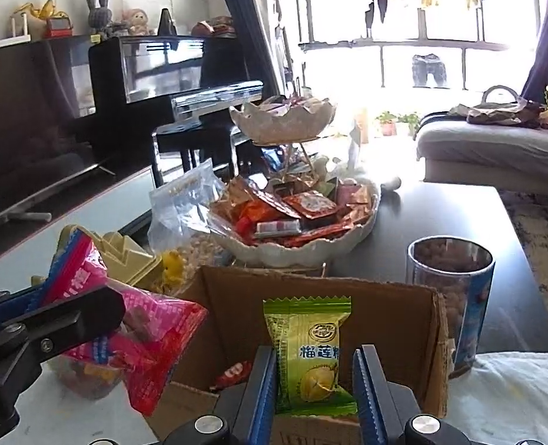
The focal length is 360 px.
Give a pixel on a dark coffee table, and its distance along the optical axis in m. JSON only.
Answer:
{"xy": [451, 212], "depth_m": 0.760}

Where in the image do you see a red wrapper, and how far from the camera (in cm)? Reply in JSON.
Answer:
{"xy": [234, 370], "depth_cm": 35.4}

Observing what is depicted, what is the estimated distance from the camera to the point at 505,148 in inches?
58.86

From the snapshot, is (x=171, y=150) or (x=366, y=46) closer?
(x=171, y=150)

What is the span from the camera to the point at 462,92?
3417mm

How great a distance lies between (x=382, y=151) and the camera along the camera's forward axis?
3230 millimetres

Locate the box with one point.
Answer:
(432,354)

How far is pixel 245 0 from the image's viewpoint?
2.403 metres

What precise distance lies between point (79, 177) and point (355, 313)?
5.737ft

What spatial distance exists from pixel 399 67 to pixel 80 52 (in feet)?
10.672

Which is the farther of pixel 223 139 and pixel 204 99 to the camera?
pixel 223 139

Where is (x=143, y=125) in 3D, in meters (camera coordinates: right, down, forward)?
(-0.654, -0.492, 1.692)

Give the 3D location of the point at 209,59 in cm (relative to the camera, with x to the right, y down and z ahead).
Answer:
(-48.5, -118.6, 242.4)

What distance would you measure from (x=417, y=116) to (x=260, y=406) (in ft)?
12.941

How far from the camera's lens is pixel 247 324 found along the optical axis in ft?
1.184

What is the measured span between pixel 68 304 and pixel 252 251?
375mm

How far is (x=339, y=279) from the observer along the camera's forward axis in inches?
11.99

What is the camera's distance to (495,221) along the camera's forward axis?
0.696m

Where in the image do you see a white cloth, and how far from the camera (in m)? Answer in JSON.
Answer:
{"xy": [527, 411], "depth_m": 0.273}

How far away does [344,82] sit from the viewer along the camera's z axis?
12.772 feet

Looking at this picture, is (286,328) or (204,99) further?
(204,99)

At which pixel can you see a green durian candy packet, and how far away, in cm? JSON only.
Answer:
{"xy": [310, 354], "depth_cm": 11.2}
